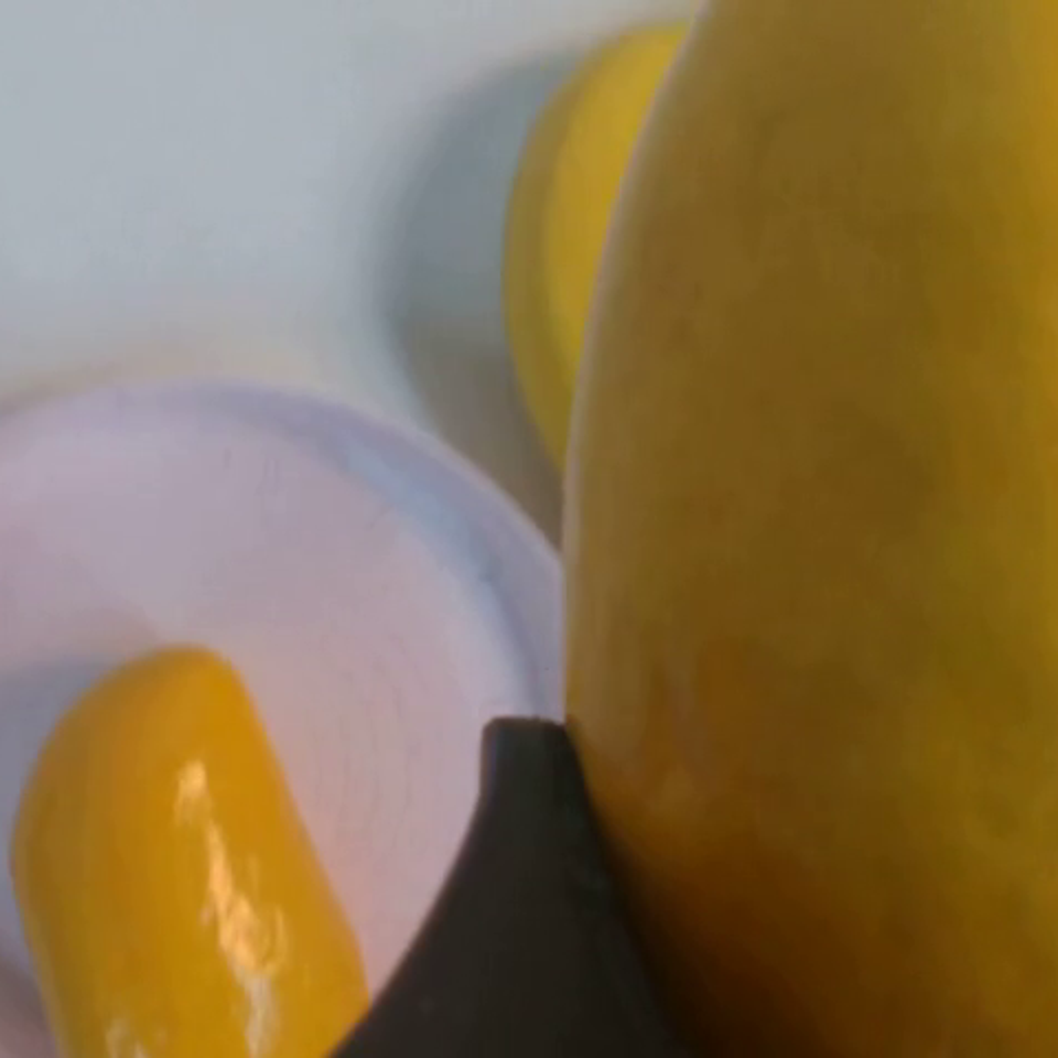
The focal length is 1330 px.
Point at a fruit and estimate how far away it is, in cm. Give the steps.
Location: (179, 909)
Opposite edges: (27, 936), (303, 830)
Span in pixels = √((303 - 27)² + (936 - 830)²) = 296 px
Actual span ≈ 5.7 cm
Depth = focal length · actual span / span in pixels = 1330 · 5.7 / 296 = 25.6 cm
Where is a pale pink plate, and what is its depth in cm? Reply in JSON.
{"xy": [292, 534], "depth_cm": 30.2}
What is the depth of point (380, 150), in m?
0.304
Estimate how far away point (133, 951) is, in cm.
25.7
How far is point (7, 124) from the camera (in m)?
0.308
